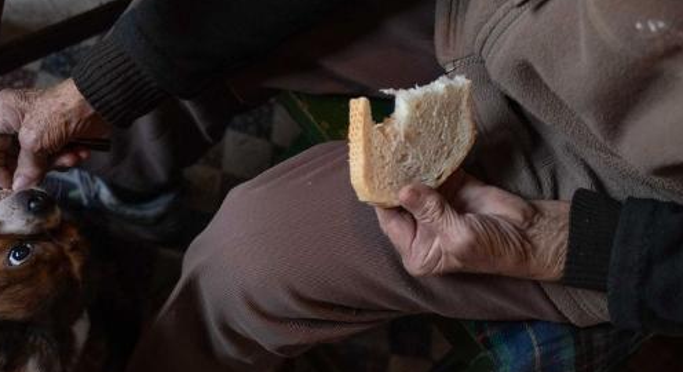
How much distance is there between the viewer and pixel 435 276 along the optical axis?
3.72 ft

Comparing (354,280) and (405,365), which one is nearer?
(354,280)

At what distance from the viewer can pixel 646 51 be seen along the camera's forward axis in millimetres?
957

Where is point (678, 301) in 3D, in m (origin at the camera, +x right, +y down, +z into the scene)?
(0.35, 0.12, 1.07)

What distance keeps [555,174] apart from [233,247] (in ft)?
1.26

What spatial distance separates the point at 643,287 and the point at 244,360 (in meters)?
0.52

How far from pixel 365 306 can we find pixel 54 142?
1.42 ft

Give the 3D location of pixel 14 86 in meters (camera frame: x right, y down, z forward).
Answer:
(-0.60, -0.18, 1.78)

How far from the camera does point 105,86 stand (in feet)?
3.79

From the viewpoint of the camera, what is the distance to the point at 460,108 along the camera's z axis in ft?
3.66

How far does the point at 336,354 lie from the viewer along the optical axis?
5.98ft

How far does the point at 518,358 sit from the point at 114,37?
60 cm

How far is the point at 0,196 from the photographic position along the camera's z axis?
1276 mm

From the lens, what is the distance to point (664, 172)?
1.06 metres

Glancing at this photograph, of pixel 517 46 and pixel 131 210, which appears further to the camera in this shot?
pixel 131 210

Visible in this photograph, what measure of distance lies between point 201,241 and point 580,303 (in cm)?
46

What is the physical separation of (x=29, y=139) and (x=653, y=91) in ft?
2.36

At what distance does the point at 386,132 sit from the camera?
1.08 metres

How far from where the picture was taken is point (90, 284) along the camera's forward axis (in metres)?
1.42

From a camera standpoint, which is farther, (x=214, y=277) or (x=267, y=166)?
(x=267, y=166)

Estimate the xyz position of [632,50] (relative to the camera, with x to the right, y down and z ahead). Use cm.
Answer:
(27, -13, 96)
